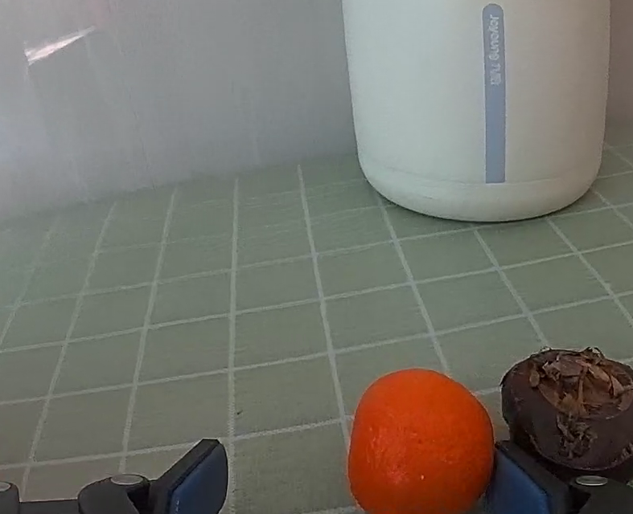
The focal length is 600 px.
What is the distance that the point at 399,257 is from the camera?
25.8 centimetres

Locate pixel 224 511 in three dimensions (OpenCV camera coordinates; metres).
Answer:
(-0.027, 0.072, 0.160)

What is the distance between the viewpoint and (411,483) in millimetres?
127

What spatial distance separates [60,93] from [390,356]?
272mm

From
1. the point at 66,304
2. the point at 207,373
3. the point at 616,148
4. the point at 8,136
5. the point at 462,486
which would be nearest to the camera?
the point at 462,486

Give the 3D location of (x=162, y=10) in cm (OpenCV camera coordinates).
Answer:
(-9.2, -14.8, 32.8)

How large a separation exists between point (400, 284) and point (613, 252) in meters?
0.095

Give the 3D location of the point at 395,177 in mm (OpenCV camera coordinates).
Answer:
(37, -38, 280)

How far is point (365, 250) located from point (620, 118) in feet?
0.752

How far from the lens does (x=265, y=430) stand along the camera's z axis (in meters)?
0.185

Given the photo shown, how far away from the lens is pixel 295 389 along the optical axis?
19.9cm

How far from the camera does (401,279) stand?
244mm

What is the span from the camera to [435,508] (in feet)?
0.422

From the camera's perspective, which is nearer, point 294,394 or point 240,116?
point 294,394

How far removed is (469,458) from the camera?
0.423 ft

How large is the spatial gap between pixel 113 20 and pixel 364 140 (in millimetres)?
173

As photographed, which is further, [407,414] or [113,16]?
[113,16]

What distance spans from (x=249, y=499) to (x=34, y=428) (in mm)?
93

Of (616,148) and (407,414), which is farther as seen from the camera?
(616,148)

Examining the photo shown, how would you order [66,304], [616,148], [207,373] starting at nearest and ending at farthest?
[207,373] → [66,304] → [616,148]

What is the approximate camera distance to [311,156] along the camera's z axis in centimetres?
37.7

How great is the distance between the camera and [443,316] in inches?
8.69

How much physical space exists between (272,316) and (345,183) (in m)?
0.116
